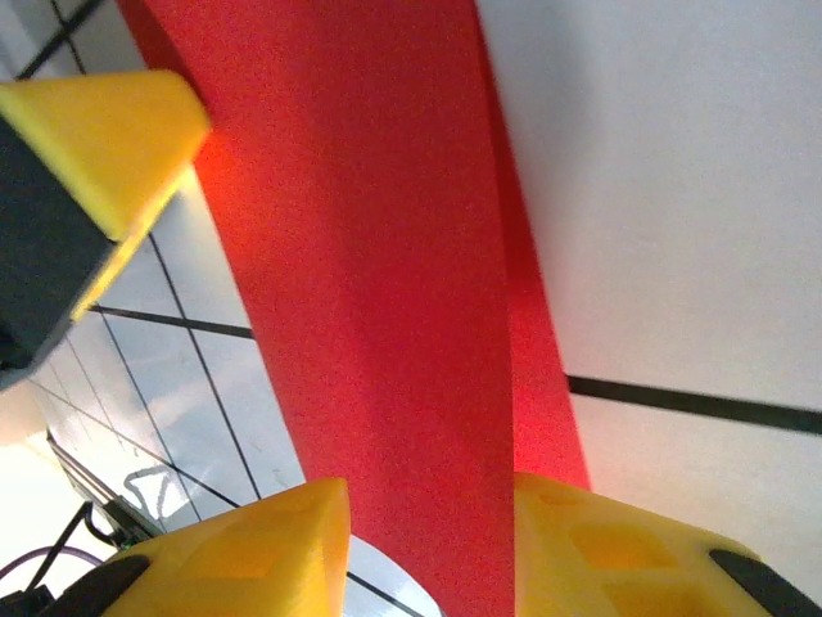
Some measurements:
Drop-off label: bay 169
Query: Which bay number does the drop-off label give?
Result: The label gives bay 169.
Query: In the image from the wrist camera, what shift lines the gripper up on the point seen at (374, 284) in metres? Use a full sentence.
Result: The horizontal and vertical correction to target the point seen at (374, 284) is 0.010 meters to the left and 0.028 meters up.
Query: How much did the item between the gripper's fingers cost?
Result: The photo gives no way to tell what it cost.
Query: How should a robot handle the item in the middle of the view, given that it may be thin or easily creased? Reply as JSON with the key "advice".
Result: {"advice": "Close the fingers slowly and grip it lightly, so that it doesn't crease or tear."}
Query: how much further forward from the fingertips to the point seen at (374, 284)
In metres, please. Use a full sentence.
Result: The along-axis distance from the fingertips to the point seen at (374, 284) works out to 0.035 meters.
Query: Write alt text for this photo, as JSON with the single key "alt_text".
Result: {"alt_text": "Close-up from a gripper with yellow fingers, facing a red, flat-sided item on a white surface marked with black lines."}
